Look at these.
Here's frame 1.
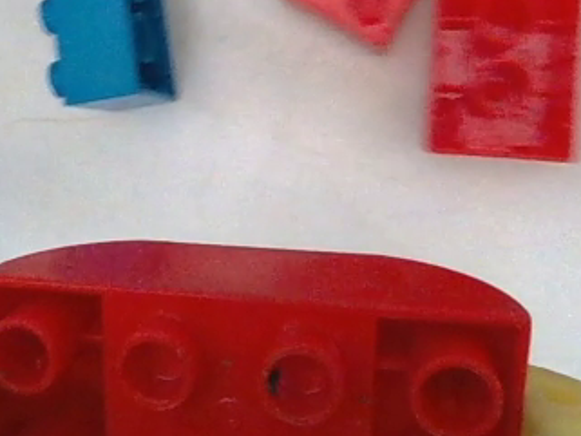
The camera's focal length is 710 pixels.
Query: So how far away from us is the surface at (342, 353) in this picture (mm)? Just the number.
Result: 76
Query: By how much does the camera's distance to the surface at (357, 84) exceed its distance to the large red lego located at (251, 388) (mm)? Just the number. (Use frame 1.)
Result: 106
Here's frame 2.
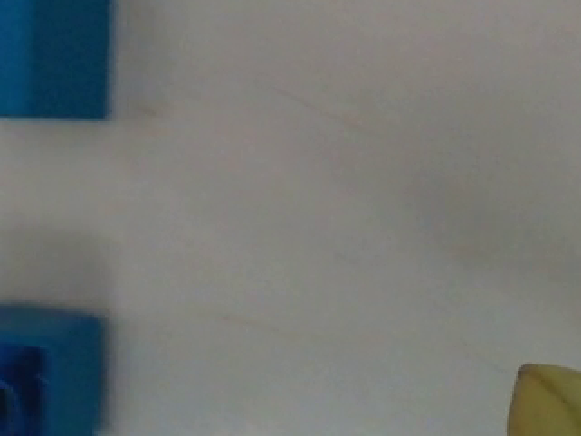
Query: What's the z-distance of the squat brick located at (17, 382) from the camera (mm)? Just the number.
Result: 140
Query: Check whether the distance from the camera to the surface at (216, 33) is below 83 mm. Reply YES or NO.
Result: NO
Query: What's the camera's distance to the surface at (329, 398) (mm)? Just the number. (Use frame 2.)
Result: 147
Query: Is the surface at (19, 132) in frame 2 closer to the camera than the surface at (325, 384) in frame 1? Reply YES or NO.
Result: NO
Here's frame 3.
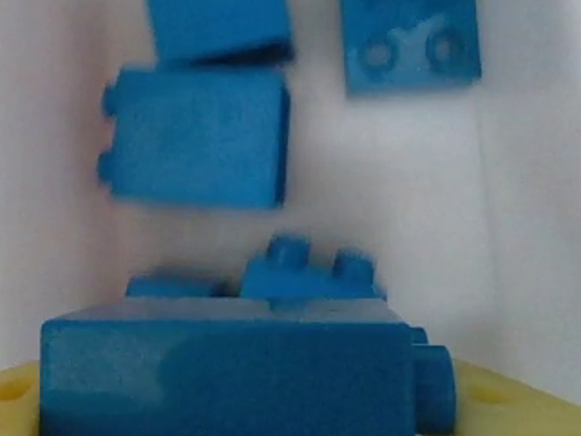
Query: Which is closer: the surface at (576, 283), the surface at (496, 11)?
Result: surface at (576, 283)
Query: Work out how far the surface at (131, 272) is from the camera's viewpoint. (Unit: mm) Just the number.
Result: 194
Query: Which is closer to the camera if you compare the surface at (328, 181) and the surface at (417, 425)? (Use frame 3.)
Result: surface at (417, 425)
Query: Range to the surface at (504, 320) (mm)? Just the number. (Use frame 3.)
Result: 187
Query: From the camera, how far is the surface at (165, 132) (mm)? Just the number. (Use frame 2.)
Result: 149
